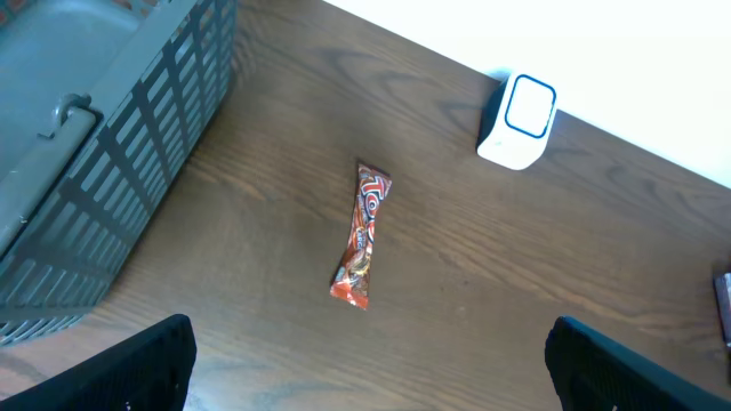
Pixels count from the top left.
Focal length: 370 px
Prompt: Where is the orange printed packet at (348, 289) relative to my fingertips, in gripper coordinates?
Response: Left: 23 mm, down: 222 mm, forward: 295 mm.

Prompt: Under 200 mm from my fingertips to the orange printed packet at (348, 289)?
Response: No.

